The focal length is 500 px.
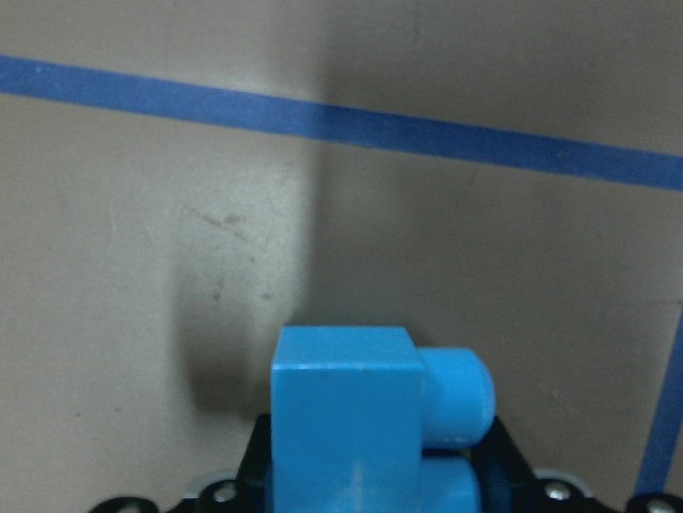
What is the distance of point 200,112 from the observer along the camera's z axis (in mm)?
146

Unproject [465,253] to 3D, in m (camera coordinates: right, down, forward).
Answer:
(0.036, 0.000, 0.157)

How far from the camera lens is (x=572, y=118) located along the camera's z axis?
14.6 cm

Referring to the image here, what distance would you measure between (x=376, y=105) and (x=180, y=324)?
0.301ft

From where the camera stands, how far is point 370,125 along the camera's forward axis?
14.7 cm

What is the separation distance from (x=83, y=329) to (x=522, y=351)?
0.14m

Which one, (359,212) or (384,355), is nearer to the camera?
(384,355)

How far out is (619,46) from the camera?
0.465 ft

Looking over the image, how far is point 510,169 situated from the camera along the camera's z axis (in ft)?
0.49

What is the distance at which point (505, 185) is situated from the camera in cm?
15.2

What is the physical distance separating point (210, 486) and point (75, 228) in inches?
3.49

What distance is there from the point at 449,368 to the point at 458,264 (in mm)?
34

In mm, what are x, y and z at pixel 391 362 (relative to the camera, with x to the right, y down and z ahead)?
(10, 27, 127)

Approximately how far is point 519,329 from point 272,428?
0.09 m

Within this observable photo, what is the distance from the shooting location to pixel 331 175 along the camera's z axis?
151mm

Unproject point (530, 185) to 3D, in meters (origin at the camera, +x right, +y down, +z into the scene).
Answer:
(0.055, -0.021, 0.152)

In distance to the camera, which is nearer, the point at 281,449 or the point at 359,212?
the point at 281,449

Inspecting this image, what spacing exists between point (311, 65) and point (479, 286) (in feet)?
0.28

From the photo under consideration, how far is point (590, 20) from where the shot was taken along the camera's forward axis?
0.459 ft

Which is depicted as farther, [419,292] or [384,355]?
[419,292]

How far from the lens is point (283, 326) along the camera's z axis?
162mm
